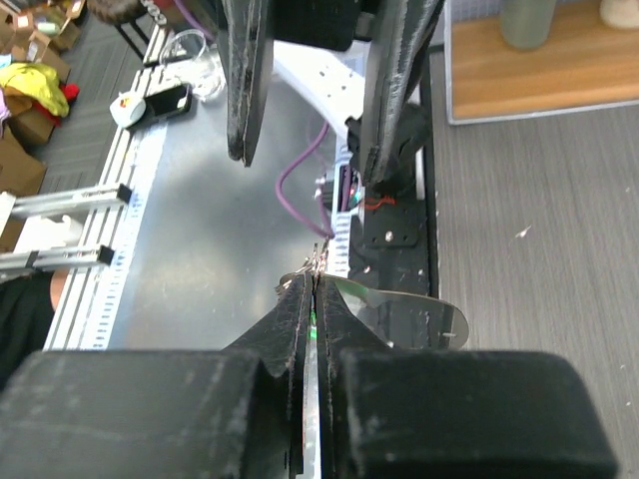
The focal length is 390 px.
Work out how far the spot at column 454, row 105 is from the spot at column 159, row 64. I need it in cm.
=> 63 centimetres.
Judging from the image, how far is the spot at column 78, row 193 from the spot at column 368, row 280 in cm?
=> 56 centimetres.
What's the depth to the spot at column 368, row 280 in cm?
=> 49 centimetres.
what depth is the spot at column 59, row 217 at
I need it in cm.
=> 72 centimetres.
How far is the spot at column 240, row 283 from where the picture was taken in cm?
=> 55 centimetres.
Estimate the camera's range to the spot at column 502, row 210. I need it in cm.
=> 48 centimetres.
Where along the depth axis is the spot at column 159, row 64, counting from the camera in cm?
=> 83 centimetres.
